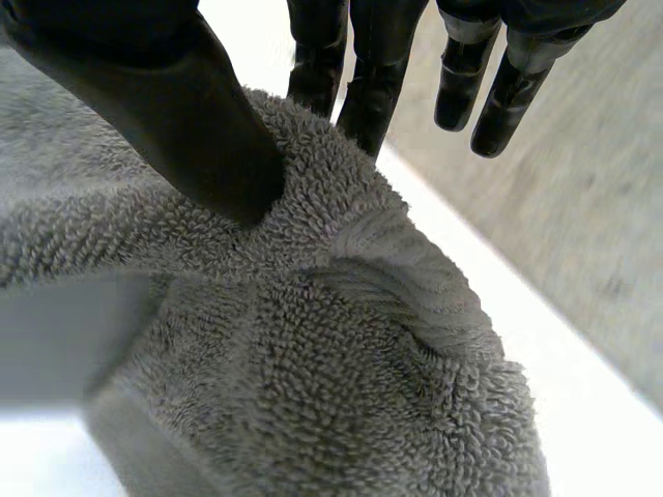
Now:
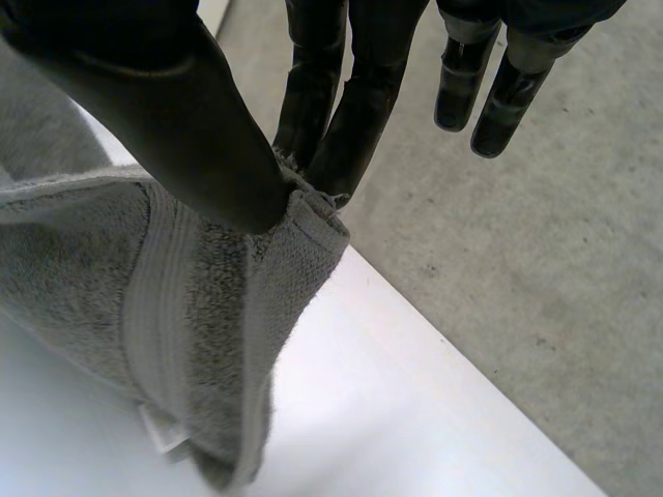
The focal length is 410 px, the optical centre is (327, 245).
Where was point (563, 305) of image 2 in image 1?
out of view
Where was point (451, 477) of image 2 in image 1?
out of view
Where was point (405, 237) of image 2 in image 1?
[576, 238]
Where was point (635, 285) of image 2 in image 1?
out of view
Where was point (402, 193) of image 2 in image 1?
[577, 176]
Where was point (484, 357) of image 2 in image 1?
out of view
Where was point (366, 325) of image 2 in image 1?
[534, 356]
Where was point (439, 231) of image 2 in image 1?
[638, 233]
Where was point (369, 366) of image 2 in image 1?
[556, 424]
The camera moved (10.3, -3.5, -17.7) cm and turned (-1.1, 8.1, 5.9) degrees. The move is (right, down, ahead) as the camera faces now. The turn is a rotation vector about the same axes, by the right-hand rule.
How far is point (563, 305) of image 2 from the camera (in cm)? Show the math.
Match in image 1: out of view, so can't triangulate
Estimated depth ≈ 59.9 cm
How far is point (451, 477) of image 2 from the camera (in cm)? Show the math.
Match in image 1: out of view, so can't triangulate
Estimated depth ≈ 48.8 cm
